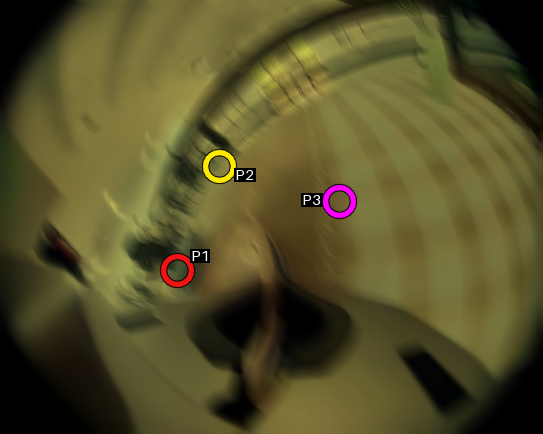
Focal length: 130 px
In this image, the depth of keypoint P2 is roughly twenty-six inches.
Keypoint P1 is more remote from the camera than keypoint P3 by eleven inches.
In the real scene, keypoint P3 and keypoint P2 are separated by twenty-seven inches, point to point.
